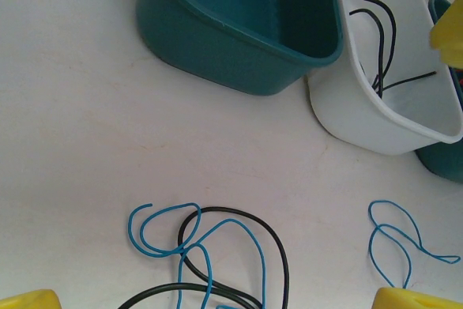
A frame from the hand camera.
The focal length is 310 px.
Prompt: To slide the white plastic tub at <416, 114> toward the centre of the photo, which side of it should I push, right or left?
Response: Right

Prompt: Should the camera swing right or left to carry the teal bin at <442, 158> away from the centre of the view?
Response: Left

